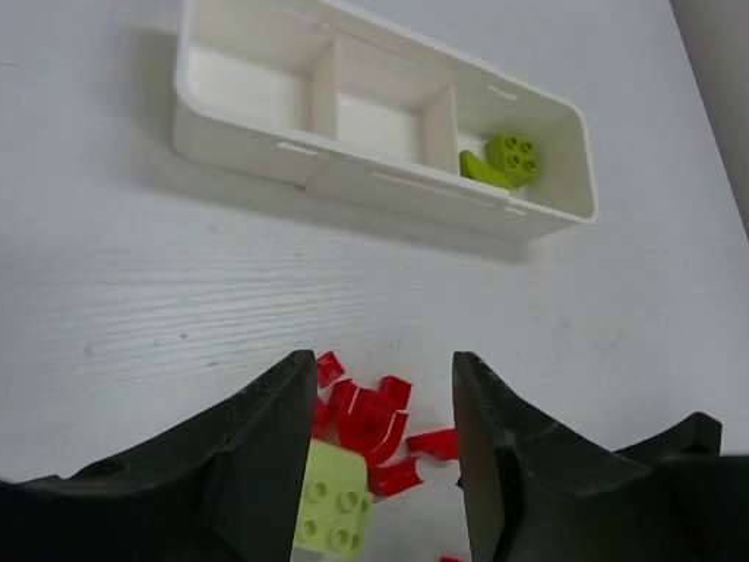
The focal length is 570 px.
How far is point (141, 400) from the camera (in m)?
0.271
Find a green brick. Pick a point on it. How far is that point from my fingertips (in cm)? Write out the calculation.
Where the fingertips would meet: pixel (391, 363), depth ~ 14.9 cm
Green brick: pixel (334, 498), depth ~ 25.0 cm
Forward = object depth - fingertip depth = 25.0 - 14.9 = 10.1 cm
Right of the fingertips ~ -2.9 cm
Down from the fingertips ~ 7.0 cm
Total distance = sqrt(forward**2 + right**2 + down**2) = sqrt(10.1**2 + (-2.9)**2 + 7.0**2) = 12.6 cm
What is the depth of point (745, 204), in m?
0.675
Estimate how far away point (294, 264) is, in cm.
33.3
